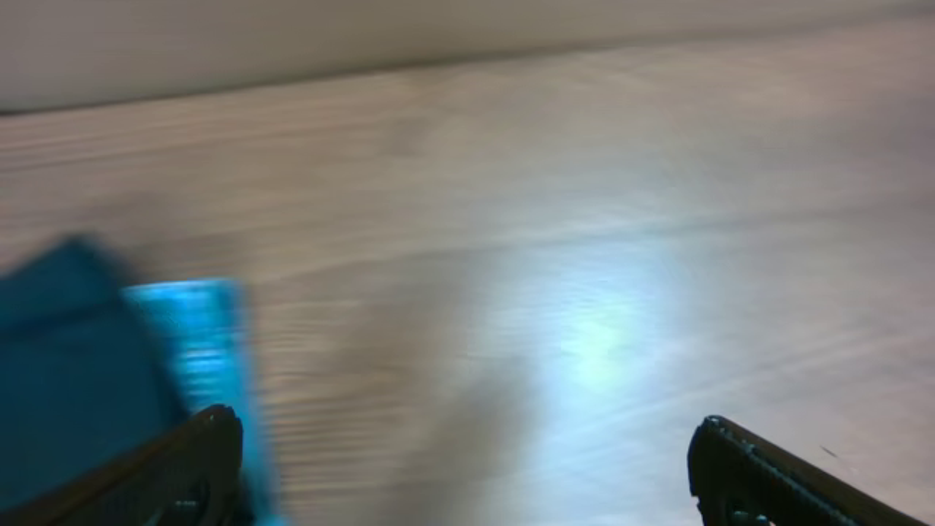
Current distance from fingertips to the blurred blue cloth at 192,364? 0.297 metres
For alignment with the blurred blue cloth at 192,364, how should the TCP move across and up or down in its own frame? left by 0.189 metres, down by 0.131 metres
